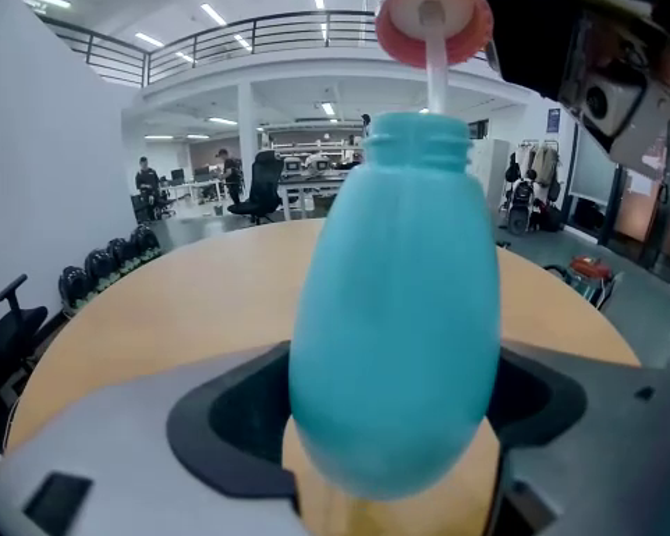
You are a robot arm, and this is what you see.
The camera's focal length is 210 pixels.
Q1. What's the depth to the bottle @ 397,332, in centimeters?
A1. 6.1 centimeters

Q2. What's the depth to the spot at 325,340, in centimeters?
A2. 7.2 centimeters

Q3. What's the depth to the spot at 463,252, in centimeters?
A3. 5.6 centimeters

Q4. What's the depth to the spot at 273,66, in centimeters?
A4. 251.7 centimeters

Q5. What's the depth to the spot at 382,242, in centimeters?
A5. 6.1 centimeters

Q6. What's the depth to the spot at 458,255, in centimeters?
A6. 5.6 centimeters

